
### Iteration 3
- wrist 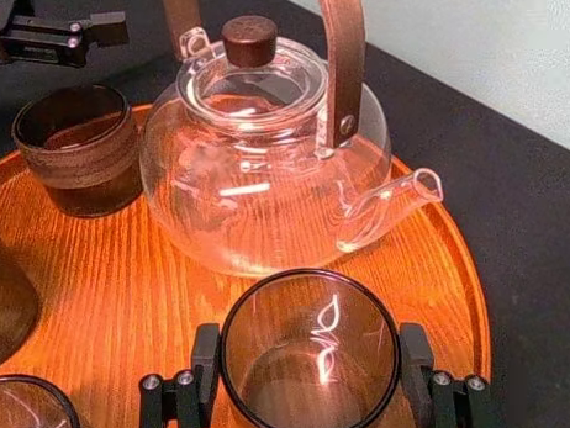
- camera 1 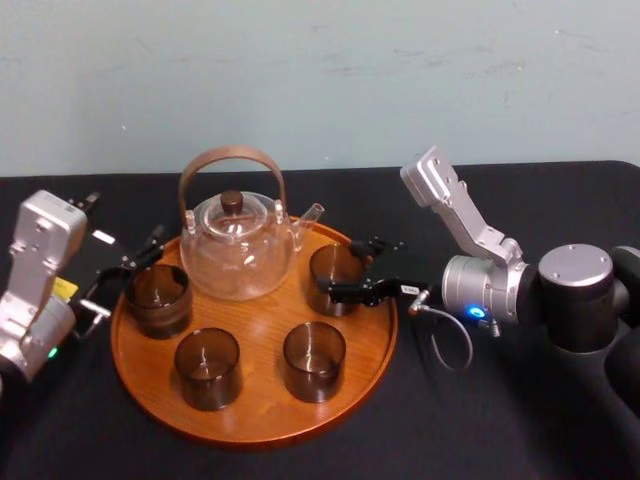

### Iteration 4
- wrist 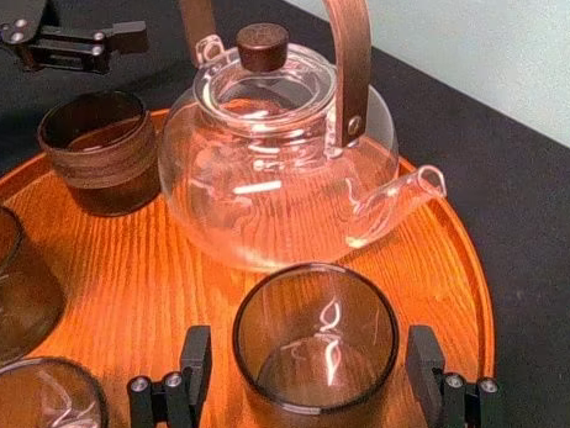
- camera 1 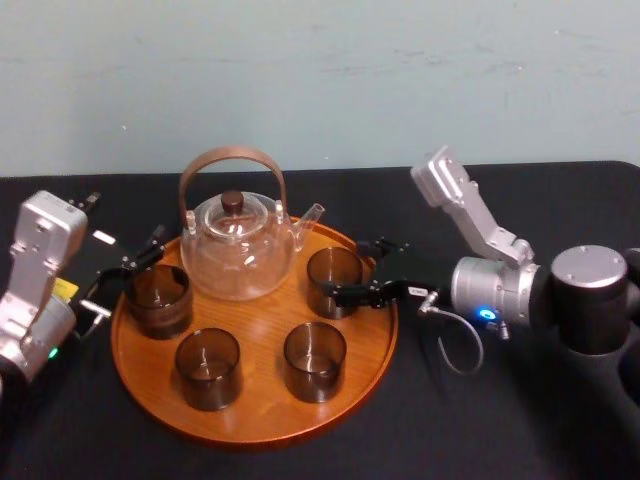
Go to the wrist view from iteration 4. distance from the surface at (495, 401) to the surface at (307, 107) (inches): 6
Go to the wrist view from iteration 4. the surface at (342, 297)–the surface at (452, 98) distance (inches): 10

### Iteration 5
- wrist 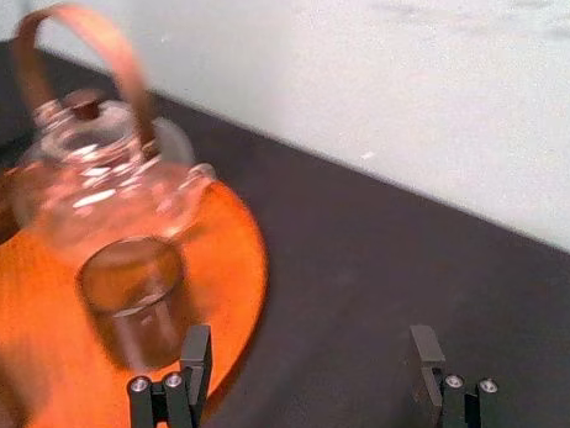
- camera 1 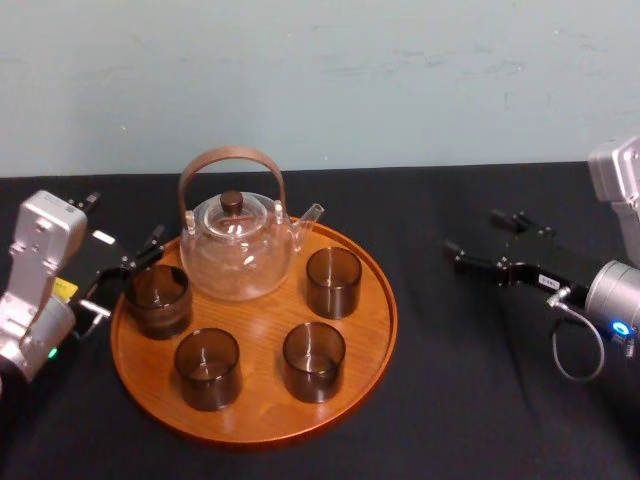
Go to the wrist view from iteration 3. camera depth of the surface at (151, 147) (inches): 10
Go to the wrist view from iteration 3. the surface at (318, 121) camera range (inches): 8
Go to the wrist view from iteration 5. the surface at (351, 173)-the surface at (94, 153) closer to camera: surface at (94, 153)
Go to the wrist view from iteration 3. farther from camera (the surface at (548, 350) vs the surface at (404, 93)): surface at (404, 93)
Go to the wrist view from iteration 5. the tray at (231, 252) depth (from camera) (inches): 16
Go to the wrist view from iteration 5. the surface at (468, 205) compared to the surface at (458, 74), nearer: surface at (458, 74)
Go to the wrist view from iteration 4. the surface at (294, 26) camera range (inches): 20
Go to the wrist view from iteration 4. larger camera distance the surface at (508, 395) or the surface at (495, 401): surface at (508, 395)
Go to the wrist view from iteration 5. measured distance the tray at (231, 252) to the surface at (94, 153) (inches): 5
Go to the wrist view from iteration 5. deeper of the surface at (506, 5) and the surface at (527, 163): surface at (527, 163)
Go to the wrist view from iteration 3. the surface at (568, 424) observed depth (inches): 8
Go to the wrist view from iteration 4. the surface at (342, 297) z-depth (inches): 8
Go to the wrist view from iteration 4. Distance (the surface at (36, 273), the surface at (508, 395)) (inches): 10
